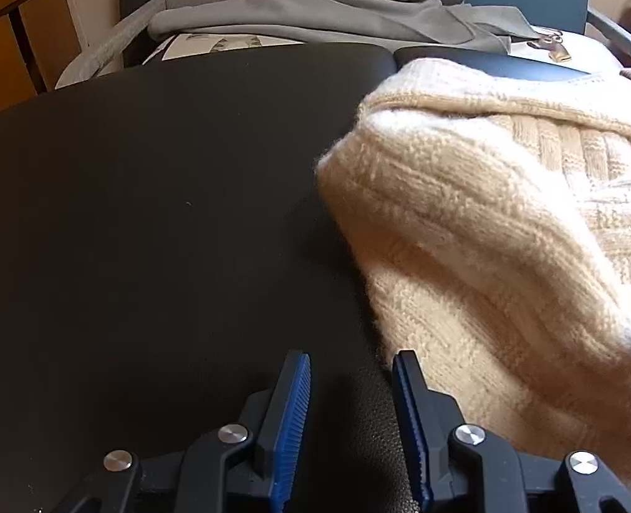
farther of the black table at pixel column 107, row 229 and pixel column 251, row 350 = the black table at pixel column 107, row 229
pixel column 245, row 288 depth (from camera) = 202 millimeters
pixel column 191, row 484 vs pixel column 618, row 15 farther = pixel column 618, row 15
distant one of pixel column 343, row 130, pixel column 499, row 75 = pixel column 499, row 75
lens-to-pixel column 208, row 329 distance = 188 millimeters
